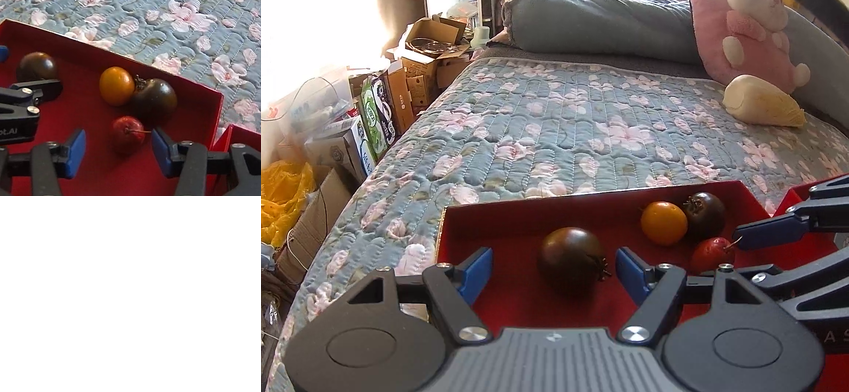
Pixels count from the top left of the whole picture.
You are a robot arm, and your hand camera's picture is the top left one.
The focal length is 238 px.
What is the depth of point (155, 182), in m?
0.165
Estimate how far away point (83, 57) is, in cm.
22.7
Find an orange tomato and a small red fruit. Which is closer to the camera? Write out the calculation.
Orange tomato: at (117, 85), depth ≈ 19.4 cm
Small red fruit: at (127, 138), depth ≈ 16.9 cm
Comparison: 16.9 < 19.4
Answer: small red fruit
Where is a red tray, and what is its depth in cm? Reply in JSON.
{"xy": [146, 175], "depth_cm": 16.9}
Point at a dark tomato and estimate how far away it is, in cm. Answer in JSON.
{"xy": [36, 66], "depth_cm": 19.9}
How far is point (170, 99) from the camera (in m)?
0.181
